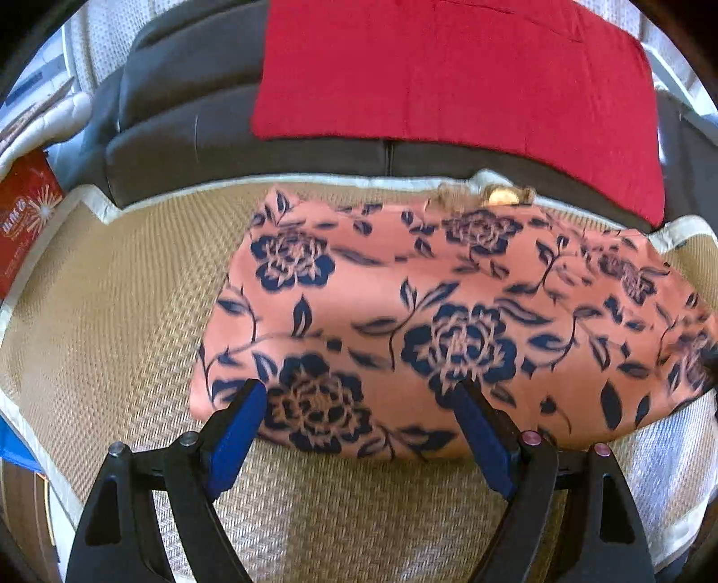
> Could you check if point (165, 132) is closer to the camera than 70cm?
Yes.
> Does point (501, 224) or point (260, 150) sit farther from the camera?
Point (260, 150).
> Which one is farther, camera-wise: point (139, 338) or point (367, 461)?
Point (139, 338).
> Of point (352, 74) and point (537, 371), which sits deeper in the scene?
Point (352, 74).
